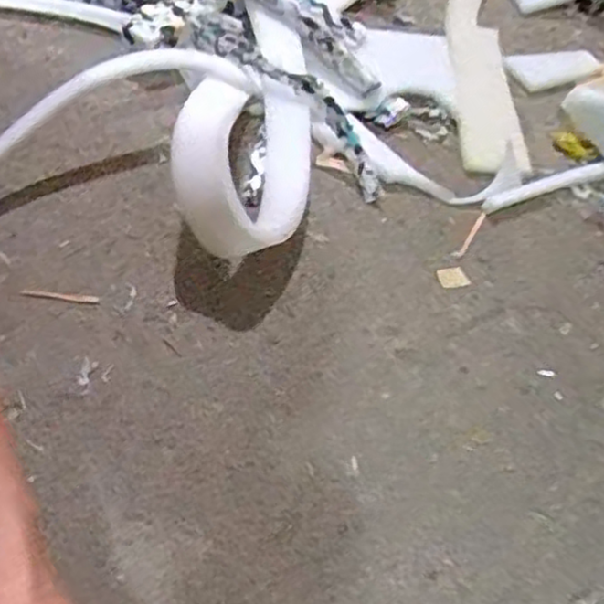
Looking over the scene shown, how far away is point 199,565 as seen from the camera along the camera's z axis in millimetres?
412

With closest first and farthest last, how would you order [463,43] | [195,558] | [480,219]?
[195,558] < [480,219] < [463,43]

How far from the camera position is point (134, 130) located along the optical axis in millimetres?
625

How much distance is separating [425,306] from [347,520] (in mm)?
183

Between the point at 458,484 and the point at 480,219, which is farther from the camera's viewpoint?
the point at 480,219

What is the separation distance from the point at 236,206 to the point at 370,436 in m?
0.17

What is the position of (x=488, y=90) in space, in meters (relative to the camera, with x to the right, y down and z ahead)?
(0.172, -0.199, 0.734)

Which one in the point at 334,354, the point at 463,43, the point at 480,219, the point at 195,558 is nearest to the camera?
the point at 195,558

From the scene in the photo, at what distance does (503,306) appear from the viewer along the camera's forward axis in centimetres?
56.8

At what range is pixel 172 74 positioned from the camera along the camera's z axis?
668 mm

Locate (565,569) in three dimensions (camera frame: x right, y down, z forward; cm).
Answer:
(15.0, 15.7, 44.7)

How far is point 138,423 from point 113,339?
2.69 inches

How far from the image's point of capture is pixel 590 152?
0.68 metres

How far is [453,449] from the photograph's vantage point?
0.49 m

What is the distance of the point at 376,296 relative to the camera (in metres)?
0.56

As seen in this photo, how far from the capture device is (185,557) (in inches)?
16.24

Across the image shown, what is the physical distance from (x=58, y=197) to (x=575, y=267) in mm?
412

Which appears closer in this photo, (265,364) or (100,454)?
(100,454)

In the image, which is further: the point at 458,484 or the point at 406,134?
the point at 406,134

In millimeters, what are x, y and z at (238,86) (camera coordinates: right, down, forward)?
(-56, -182, 621)

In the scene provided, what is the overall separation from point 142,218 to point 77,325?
0.364ft

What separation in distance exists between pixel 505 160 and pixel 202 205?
0.894 feet

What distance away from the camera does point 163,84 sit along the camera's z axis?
65.7 cm
